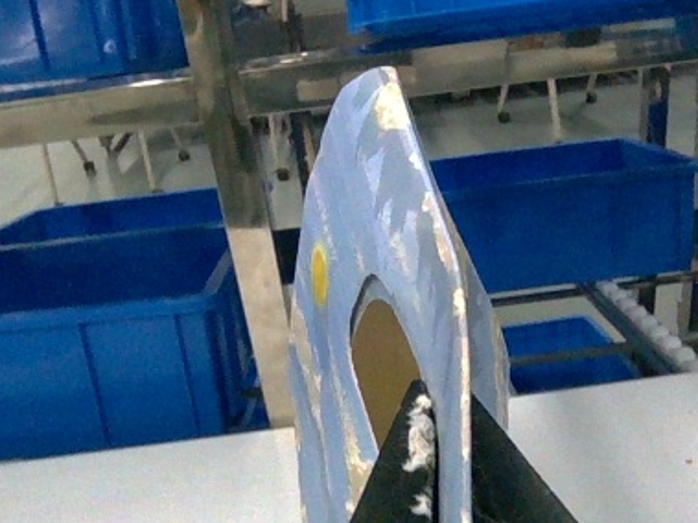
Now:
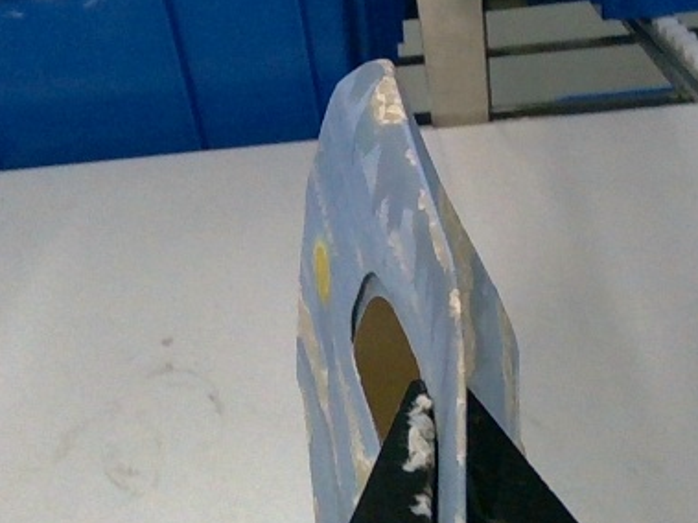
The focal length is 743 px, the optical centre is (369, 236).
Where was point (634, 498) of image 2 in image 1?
out of view
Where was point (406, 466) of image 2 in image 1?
on the gripper
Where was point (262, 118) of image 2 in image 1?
[151, 415]
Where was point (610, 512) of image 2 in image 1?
out of view
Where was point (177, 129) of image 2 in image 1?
[86, 425]
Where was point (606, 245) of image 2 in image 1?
hidden
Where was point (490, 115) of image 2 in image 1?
hidden
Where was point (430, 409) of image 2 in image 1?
on the gripper
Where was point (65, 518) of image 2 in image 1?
out of view
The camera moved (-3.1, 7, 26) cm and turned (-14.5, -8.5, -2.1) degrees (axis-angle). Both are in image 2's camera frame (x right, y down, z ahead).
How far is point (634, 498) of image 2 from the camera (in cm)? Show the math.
In image 1: out of view, so can't triangulate
Estimated depth: about 28.0 cm
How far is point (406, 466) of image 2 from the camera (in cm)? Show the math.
In image 1: it moves with the camera, so can't triangulate
Estimated depth: about 7.9 cm
